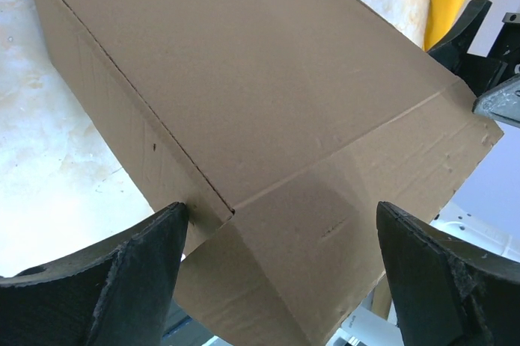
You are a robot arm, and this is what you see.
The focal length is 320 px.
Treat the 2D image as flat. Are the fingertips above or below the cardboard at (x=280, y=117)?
below
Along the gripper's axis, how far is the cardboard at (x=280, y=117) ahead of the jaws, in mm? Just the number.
39
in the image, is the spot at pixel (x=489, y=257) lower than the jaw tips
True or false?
true
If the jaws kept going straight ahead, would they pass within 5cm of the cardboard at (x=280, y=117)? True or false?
true
